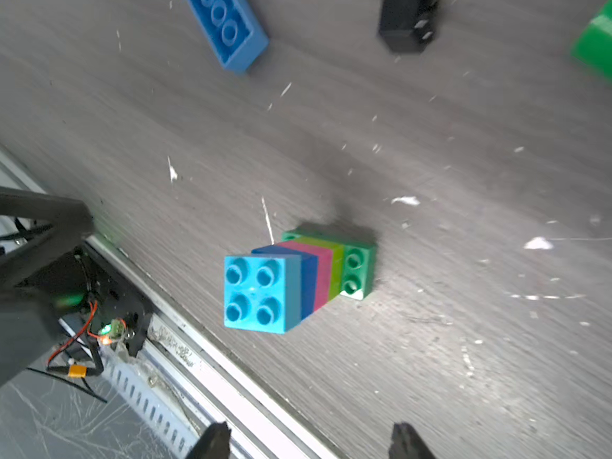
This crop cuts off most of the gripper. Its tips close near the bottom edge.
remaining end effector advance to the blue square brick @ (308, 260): 0.089 meters
